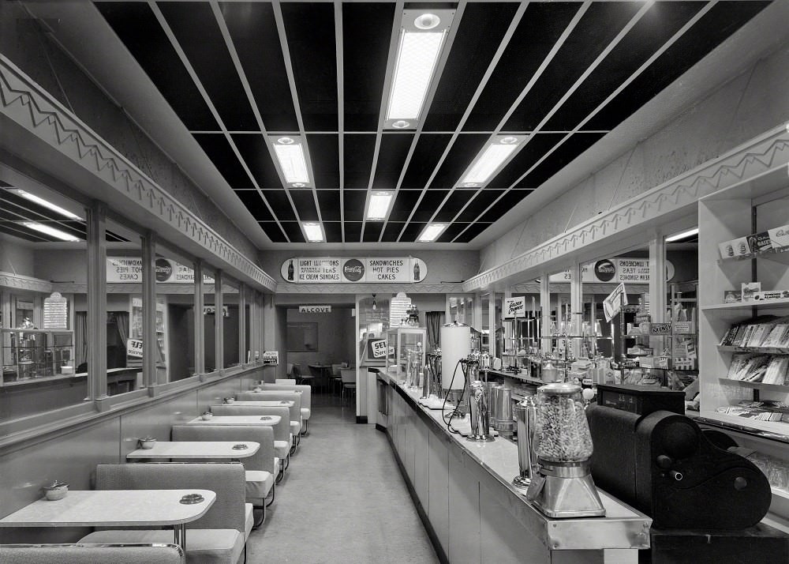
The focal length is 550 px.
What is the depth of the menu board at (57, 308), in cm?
329.1
